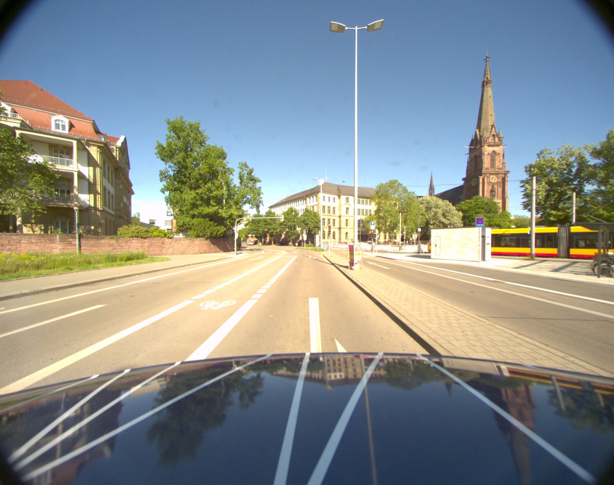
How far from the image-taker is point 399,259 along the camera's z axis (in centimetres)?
1948

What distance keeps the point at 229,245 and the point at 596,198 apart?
66334 mm

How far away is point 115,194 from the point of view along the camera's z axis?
39.4 m

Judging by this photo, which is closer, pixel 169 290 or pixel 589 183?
pixel 169 290

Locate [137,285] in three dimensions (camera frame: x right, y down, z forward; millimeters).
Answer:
(-7487, 1763, 9446)

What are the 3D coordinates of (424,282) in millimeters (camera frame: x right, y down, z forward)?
(4744, 1546, 8793)

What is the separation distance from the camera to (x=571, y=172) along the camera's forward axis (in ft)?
142

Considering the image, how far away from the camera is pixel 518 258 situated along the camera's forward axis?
2055 cm

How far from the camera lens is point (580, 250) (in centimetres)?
2016

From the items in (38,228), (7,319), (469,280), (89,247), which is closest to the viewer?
(7,319)

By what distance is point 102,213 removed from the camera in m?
30.4

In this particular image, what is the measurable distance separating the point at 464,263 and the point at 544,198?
4242 centimetres

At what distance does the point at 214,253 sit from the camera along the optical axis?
3296 cm

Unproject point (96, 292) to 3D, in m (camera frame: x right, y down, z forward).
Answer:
(-7.98, 1.80, 8.13)

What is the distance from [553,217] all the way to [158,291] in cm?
5820

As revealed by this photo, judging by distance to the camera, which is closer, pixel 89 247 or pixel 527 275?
pixel 527 275

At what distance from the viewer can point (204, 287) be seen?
874cm

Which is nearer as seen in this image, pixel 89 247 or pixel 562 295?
pixel 562 295

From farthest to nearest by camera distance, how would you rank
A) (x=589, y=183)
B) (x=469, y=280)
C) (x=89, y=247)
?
1. (x=589, y=183)
2. (x=89, y=247)
3. (x=469, y=280)

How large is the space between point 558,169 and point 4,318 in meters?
67.7

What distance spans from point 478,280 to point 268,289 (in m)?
9.30

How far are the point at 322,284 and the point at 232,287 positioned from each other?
359cm

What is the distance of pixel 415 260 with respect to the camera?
18.4m
